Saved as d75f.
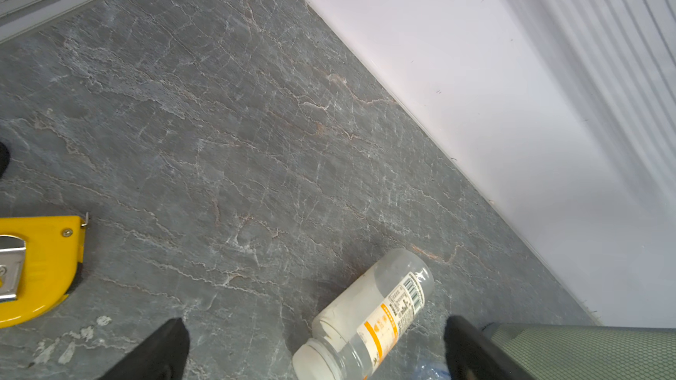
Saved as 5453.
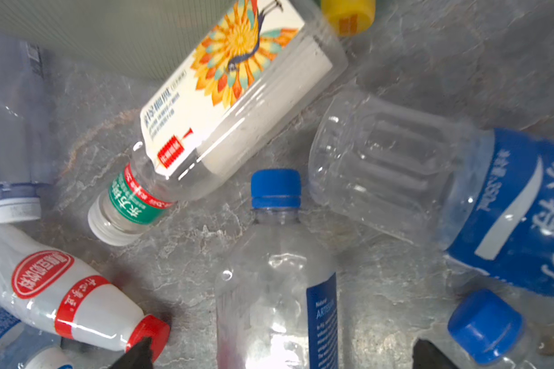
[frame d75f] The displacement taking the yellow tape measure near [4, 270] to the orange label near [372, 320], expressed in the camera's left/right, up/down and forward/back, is 21 centimeters to the right, 6 centimeters down and 7 centimeters forward.
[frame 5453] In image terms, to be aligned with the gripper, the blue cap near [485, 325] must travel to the left.
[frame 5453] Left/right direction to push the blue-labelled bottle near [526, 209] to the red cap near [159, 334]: left.
